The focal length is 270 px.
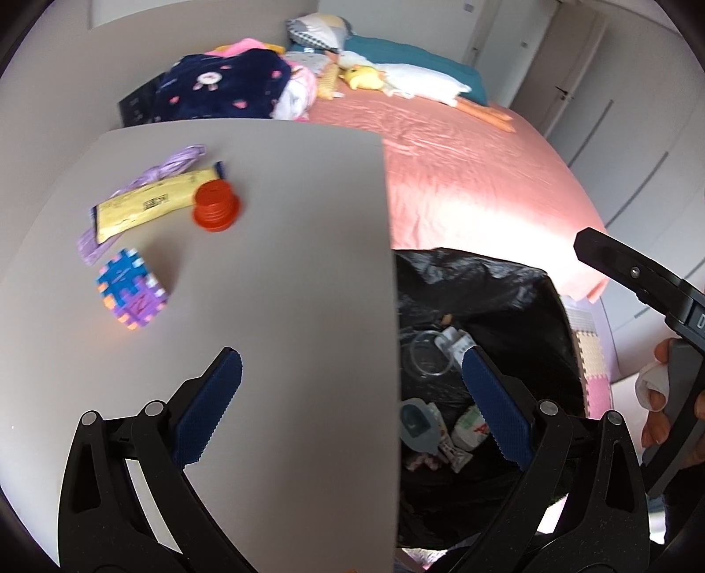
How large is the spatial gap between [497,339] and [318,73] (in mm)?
1273

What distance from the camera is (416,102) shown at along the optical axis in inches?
46.14

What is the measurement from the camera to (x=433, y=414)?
42.9 centimetres

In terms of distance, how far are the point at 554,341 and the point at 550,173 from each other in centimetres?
125.9

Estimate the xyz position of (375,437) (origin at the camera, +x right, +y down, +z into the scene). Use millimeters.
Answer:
(14, 102, 156)

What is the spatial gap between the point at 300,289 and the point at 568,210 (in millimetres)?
1317

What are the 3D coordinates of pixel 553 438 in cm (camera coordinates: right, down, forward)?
(5.5, 4.4, 5.0)

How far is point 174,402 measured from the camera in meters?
0.07

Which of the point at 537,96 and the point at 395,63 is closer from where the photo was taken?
the point at 395,63

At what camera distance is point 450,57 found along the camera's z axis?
6.503 ft

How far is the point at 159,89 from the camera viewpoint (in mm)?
346

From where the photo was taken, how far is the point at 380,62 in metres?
1.22

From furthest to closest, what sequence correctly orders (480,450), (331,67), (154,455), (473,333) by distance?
(331,67) → (473,333) → (480,450) → (154,455)

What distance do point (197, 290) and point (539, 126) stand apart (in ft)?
10.05

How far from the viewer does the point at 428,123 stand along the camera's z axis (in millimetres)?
1054

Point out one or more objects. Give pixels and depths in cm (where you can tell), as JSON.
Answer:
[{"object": "coloured foam cube", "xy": [131, 296], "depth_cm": 13.3}, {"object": "grey table", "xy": [287, 273], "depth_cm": 20.5}, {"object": "orange cap", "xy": [216, 206], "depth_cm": 18.9}, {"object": "yellow wrapper", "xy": [150, 205], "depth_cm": 19.0}, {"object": "purple cord", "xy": [176, 164]}, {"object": "black trash bag", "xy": [498, 282], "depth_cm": 39.0}]

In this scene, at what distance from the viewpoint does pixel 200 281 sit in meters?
0.19

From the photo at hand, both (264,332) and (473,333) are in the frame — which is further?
(473,333)
